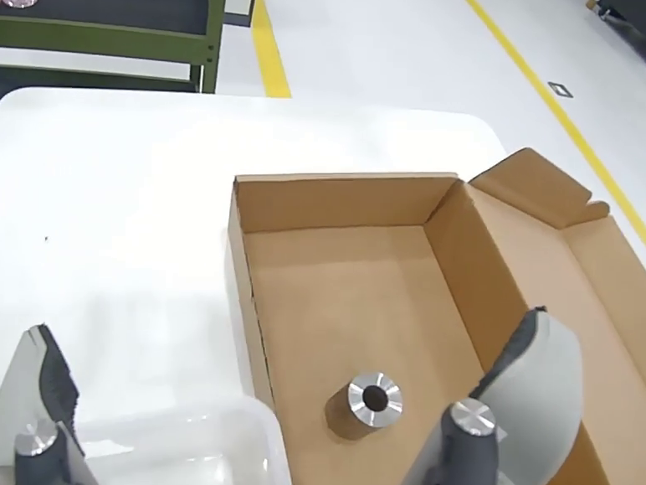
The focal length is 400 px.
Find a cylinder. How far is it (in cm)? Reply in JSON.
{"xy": [362, 407], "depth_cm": 25.8}
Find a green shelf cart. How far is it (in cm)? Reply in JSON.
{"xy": [102, 2], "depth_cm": 83.4}
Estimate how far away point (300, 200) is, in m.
0.346
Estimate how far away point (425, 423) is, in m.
0.312
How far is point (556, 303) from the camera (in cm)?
33.4
